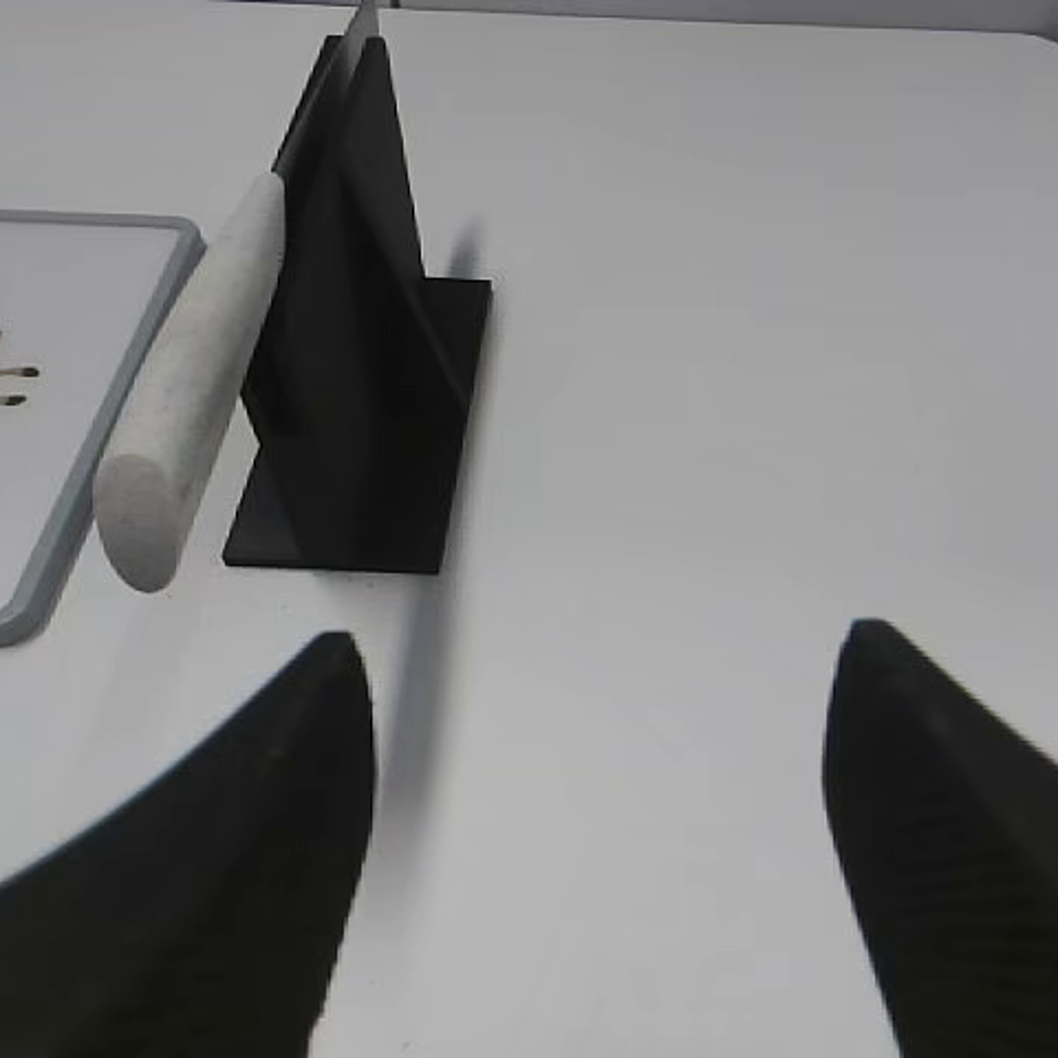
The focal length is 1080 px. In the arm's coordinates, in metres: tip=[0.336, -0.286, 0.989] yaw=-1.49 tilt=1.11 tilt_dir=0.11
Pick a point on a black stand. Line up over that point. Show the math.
Black stand: at (360, 331)
Spot straight below the gripper: below the image
Gap right in the image ~ -0.085 m
Gap up in the image ~ 0.216 m
Image right, in the arm's axes = (cos(yaw), sin(yaw)) = (cos(-1.49), sin(-1.49)) = (0.081, -0.997)
Image up, in the arm's axes = (-sin(yaw), cos(yaw)) = (0.997, 0.081)
Move = gap right * image right + gap up * image up = -0.085 * (0.081, -0.997) + 0.216 * (0.997, 0.081) = (0.208, 0.102) m
Target = tip + move = (0.336, -0.286) + (0.208, 0.102) = (0.544, -0.184) m
Distance to move = sqrt(0.208**2 + 0.102**2) = 0.232 m
Lined up before moving (within 0.02 m)? 0.232 >= 0.02, so no
